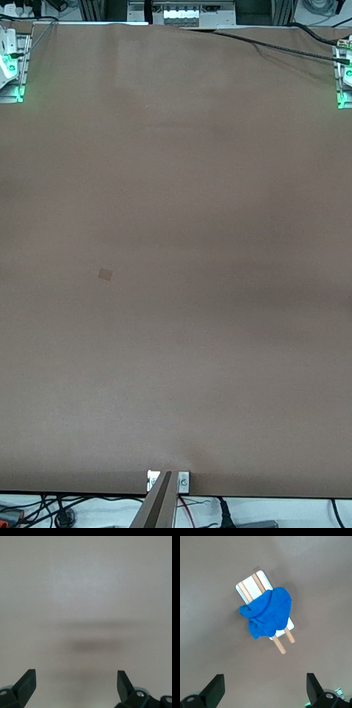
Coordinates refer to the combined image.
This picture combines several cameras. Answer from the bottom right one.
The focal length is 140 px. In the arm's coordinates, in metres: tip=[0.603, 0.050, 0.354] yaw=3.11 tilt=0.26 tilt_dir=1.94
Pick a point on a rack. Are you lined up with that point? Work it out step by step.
Rack: pixel (263, 577)
Going straight down, the gripper lands at: (262, 620)
Error right in the image ≈ 0.012 m
Error up in the image ≈ 0.108 m
Image right, in the arm's axes = (cos(yaw), sin(yaw)) = (cos(3.11), sin(3.11)) = (-1.000, 0.032)
Image up, in the arm's axes = (-sin(yaw), cos(yaw)) = (-0.032, -1.000)
Move = error right × image right + error up × image up = 0.012 × (-1.000, 0.032) + 0.108 × (-0.032, -1.000) = (-0.015, -0.108) m
New position = tip + move = (0.603, 0.050) + (-0.015, -0.108) = (0.588, -0.058) m
Distance to move = √((-0.015)² + (-0.108)²) = 0.109 m
Lined up (within 0.02 m)? 0.109 ≥ 0.02, so no
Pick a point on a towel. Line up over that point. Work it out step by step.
Towel: pixel (268, 612)
Going straight down, the gripper lands at: (262, 620)
Error right in the image ≈ 0.018 m
Error up in the image ≈ 0.022 m
Image right, in the arm's axes = (cos(yaw), sin(yaw)) = (cos(3.11), sin(3.11)) = (-1.000, 0.032)
Image up, in the arm's axes = (-sin(yaw), cos(yaw)) = (-0.032, -1.000)
Move = error right × image right + error up × image up = 0.018 × (-1.000, 0.032) + 0.022 × (-0.032, -1.000) = (-0.019, -0.021) m
New position = tip + move = (0.603, 0.050) + (-0.019, -0.021) = (0.584, 0.029) m
Distance to move = √((-0.019)² + (-0.021)²) = 0.028 m
Lined up to begin with (within 0.02 m)? 0.028 ≥ 0.02, so no
